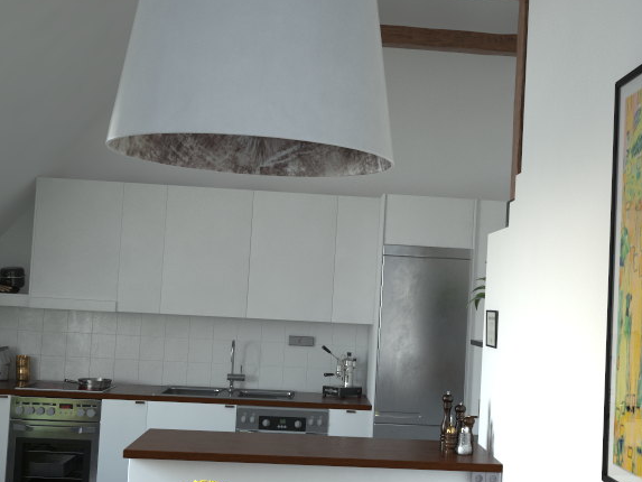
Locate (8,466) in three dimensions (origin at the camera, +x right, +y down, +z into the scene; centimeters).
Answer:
(-205, 149, 668)

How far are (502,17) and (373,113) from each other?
5.71 metres

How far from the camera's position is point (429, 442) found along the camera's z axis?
5.03 meters

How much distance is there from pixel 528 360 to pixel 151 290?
11.9 feet

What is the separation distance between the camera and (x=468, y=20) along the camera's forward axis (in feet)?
25.1

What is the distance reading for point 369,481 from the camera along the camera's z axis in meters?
4.45

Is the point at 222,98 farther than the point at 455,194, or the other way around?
the point at 455,194

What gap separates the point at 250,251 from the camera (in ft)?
23.2

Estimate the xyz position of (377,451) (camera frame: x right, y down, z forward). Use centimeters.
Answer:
(26, 99, 465)

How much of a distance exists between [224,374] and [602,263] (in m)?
4.78

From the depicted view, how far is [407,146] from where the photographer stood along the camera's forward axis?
24.9 ft

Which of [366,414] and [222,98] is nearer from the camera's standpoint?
[222,98]

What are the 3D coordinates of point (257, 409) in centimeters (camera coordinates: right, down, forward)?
(-43, 113, 672)

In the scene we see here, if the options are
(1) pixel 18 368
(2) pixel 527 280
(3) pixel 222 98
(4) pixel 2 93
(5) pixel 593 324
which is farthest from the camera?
(1) pixel 18 368

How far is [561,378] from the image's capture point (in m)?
3.48

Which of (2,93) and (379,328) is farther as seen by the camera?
(379,328)

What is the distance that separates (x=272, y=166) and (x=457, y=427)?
2396 millimetres

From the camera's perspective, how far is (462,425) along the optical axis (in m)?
4.77

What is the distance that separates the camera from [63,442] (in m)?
6.70

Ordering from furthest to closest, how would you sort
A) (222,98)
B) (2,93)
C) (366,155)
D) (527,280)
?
1. (2,93)
2. (527,280)
3. (366,155)
4. (222,98)

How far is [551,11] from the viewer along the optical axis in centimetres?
397

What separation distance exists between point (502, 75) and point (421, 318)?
7.03ft

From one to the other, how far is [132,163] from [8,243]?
108cm
